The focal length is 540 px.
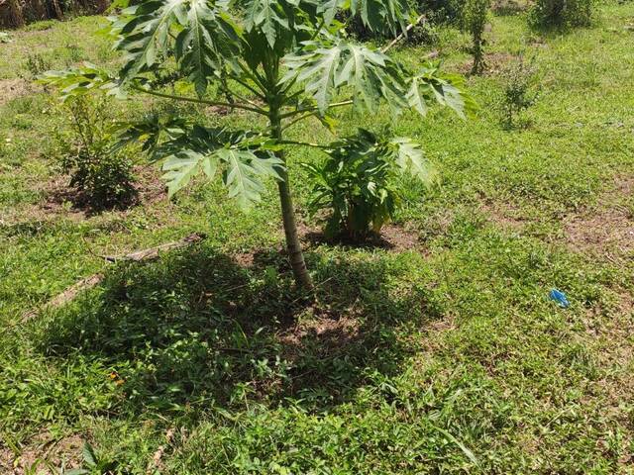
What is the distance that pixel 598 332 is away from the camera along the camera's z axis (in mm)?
3559

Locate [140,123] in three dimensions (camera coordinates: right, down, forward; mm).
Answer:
(-1073, -694, 3293)

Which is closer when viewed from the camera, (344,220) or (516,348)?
(516,348)

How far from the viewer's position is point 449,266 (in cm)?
422

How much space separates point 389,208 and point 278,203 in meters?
1.36

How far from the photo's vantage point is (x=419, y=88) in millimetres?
3100

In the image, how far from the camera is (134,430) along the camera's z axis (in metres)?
2.82

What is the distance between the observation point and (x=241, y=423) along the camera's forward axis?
2869mm

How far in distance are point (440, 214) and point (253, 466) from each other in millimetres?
3060

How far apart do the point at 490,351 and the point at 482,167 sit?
111 inches

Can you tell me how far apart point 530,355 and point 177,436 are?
6.99 ft

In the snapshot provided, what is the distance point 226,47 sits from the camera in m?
2.58

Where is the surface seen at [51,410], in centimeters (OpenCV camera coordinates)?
(-143, 93, 291)

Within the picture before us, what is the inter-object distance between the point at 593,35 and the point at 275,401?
10.5m

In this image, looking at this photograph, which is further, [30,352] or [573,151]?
[573,151]

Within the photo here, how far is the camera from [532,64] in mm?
8547

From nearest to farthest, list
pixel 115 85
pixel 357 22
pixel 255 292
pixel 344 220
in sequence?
1. pixel 115 85
2. pixel 255 292
3. pixel 344 220
4. pixel 357 22

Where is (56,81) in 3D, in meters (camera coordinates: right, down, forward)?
(-1.50, -0.90, 3.14)

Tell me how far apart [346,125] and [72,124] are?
129 inches

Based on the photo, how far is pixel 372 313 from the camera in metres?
3.74

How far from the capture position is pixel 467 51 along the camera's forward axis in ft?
32.4

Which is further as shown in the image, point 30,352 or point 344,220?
point 344,220

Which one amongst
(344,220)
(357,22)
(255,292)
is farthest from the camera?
(357,22)
